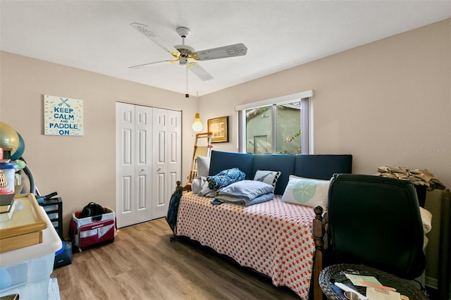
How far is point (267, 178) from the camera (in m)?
2.89
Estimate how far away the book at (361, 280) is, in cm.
116.9
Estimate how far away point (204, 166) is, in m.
3.47
